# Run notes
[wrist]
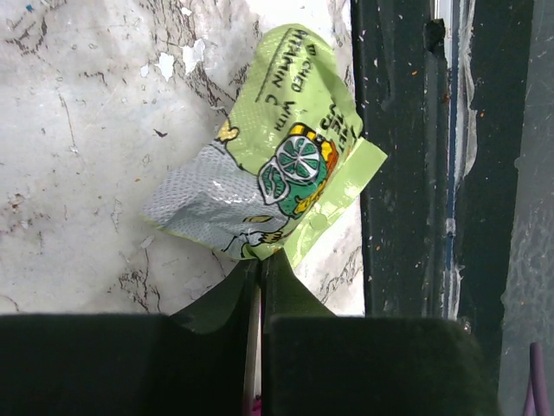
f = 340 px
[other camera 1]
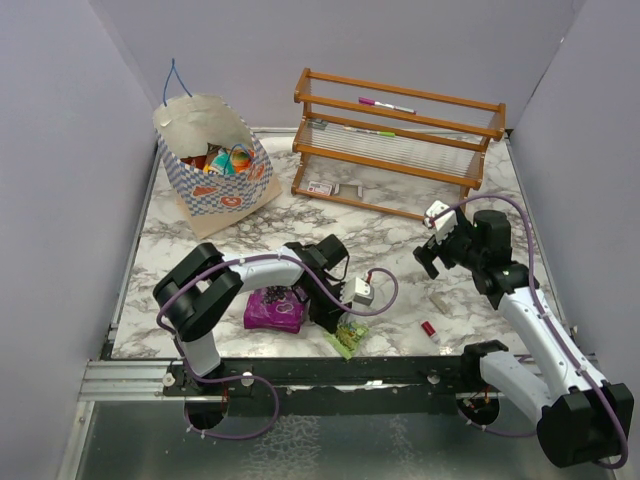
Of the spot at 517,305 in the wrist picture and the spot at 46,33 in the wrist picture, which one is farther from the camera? the spot at 517,305 in the wrist picture
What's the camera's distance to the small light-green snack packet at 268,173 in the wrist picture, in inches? 4.4 inches
